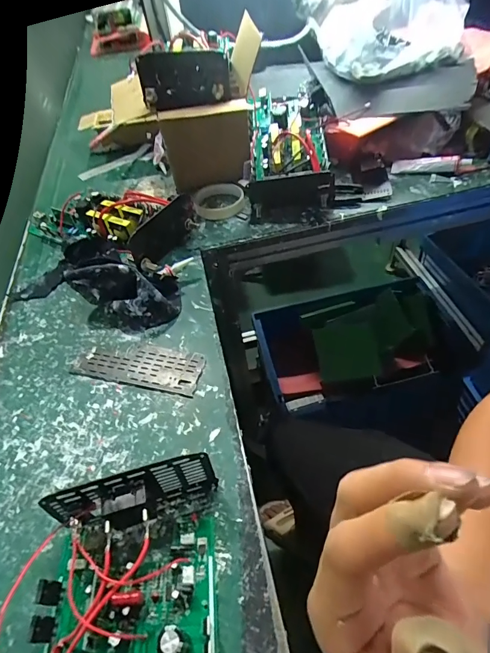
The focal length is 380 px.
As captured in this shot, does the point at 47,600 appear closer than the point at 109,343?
Yes

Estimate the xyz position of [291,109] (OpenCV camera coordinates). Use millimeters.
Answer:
(85, -394, 691)

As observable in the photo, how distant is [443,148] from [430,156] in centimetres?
3.1

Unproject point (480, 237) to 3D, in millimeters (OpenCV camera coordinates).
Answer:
(805, -305, 1299)

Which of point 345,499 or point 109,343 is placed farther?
point 109,343

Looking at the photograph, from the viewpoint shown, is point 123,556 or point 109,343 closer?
point 123,556

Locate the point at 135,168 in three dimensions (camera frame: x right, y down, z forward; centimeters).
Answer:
(-22.2, -32.3, 77.3)

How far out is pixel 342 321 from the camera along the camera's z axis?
1.075 m

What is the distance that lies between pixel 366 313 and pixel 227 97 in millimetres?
693

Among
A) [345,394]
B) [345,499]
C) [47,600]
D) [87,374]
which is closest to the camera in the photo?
[345,499]

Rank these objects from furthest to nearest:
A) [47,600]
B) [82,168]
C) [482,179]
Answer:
[82,168] → [482,179] → [47,600]

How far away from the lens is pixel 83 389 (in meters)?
0.430

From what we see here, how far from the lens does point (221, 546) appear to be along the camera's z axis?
12.50 inches

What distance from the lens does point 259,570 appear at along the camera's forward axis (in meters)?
0.306

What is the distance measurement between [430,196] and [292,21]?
573 mm

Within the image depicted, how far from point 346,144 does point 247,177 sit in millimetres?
177

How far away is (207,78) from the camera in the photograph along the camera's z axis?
56.1 centimetres

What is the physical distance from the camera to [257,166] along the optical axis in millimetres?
660

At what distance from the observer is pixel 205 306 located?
499mm

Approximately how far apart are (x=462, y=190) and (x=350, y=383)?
22.31 inches

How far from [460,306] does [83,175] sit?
1075mm

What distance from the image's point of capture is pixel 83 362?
454 millimetres

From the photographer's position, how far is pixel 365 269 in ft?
5.052
